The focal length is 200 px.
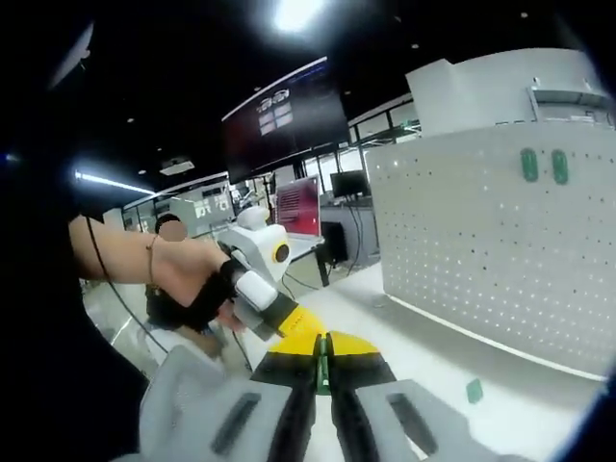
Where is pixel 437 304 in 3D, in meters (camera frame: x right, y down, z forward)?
(0.246, 0.143, 0.361)

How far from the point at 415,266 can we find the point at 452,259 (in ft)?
0.324

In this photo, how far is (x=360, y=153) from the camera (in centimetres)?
458.1

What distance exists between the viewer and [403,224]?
400mm

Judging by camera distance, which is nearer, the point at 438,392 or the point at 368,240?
the point at 438,392

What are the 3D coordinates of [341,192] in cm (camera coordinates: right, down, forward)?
(29.1, -61.2, 281.2)

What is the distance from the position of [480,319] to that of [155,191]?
20.293ft

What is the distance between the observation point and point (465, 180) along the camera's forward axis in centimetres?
24.9

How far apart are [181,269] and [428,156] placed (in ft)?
1.302

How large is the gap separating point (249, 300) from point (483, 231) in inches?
12.88

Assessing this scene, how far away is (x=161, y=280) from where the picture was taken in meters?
0.178

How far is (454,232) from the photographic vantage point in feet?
0.962

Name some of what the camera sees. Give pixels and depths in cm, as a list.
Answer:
- red-screened laptop (298,207): 82.8 cm

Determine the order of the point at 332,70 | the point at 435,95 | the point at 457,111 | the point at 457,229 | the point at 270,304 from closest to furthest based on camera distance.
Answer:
the point at 270,304 → the point at 457,229 → the point at 332,70 → the point at 457,111 → the point at 435,95

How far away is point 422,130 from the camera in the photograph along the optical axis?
2.271m

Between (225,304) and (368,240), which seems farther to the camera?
(368,240)

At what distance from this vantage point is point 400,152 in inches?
13.63

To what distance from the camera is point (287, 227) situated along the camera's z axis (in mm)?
913
